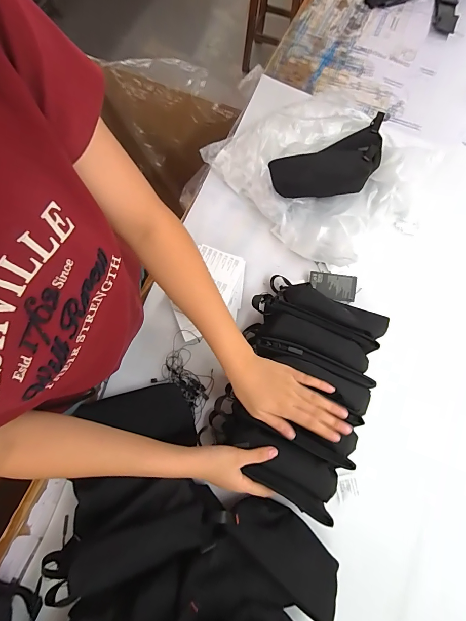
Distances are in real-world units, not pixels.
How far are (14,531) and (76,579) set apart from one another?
190 millimetres

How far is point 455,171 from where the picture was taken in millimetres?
750

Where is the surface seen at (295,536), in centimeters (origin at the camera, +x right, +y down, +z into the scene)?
(9.2, 33.2, 47.7)

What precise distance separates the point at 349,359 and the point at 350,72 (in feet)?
2.388

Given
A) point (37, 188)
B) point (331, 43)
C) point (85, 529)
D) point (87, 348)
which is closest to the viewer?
point (37, 188)

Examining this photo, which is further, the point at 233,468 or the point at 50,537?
the point at 50,537

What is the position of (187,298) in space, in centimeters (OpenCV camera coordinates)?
(-5.8, -1.6, 41.4)

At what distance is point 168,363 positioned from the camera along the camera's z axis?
577mm

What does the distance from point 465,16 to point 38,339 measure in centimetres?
126.7

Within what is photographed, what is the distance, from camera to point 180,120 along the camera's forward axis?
102.5cm

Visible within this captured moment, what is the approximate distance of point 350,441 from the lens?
487mm

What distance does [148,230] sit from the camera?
36.8cm

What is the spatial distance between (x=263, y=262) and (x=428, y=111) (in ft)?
1.826

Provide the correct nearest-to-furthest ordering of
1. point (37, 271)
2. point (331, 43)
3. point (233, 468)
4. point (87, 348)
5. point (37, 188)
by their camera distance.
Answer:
point (37, 188) → point (37, 271) → point (87, 348) → point (233, 468) → point (331, 43)

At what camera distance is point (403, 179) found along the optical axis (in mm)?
617

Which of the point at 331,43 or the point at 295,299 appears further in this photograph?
the point at 331,43

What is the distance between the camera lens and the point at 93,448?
395mm

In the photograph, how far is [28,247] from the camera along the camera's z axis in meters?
0.240

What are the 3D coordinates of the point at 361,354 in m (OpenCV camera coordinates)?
(0.205, 0.071, 0.519)

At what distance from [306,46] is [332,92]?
0.177 m

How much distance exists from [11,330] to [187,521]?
0.335m

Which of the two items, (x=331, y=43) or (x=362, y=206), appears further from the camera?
(x=331, y=43)

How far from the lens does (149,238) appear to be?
0.375 m
